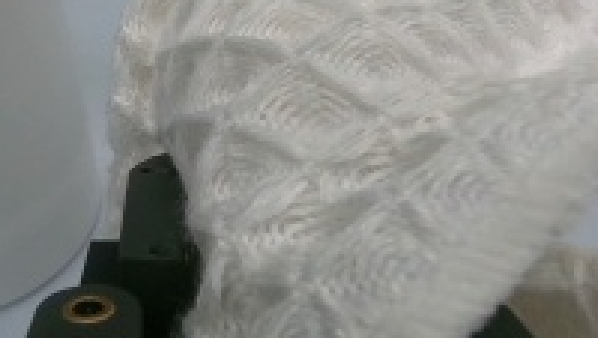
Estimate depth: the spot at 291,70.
Somewhere near 8.6 cm.
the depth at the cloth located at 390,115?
Maybe 8.2 cm.
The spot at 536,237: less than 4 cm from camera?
No
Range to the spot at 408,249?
Around 7.1 cm.
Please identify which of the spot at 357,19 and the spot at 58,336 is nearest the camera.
Pretty sure it's the spot at 58,336.
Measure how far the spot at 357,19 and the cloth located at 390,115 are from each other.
Best guess: 1.5 cm.
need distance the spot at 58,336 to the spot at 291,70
Close to 4.4 cm.
